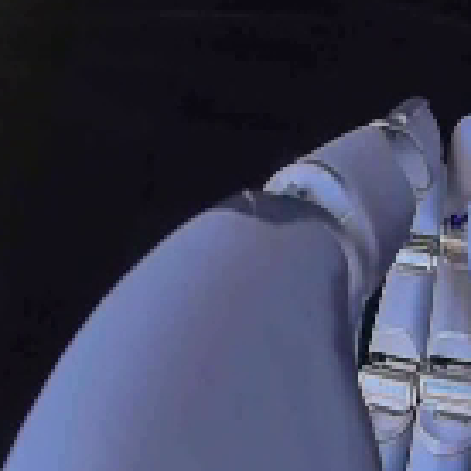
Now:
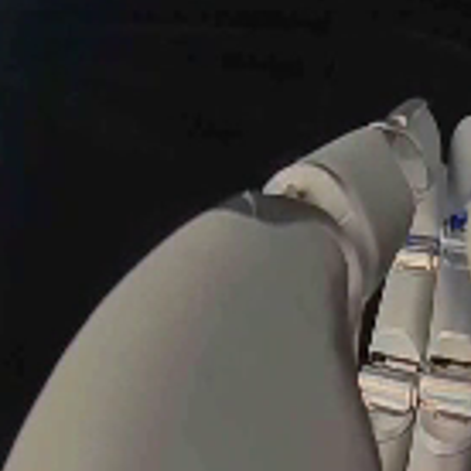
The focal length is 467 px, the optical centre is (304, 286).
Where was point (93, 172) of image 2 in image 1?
[99, 163]
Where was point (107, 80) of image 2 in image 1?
[111, 71]
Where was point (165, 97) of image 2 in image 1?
[169, 85]
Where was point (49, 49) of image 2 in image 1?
[51, 42]
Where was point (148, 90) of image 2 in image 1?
[152, 79]
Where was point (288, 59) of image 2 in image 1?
[292, 43]
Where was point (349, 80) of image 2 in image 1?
[355, 62]
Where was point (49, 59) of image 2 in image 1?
[52, 53]
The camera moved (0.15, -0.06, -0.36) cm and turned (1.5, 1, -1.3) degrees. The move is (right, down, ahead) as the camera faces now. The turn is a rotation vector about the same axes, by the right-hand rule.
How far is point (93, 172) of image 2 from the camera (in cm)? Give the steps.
Same point in image 1: (99, 163)
Lens distortion: too large to triangulate
Depth ≈ 74.5 cm
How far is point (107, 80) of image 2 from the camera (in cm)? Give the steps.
Same point in image 1: (111, 71)
Lens distortion: too large to triangulate
Depth ≈ 80.4 cm
